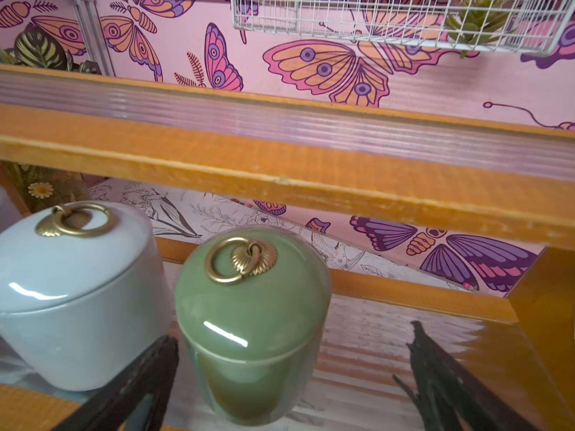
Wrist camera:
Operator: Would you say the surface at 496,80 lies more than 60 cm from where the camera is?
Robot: no
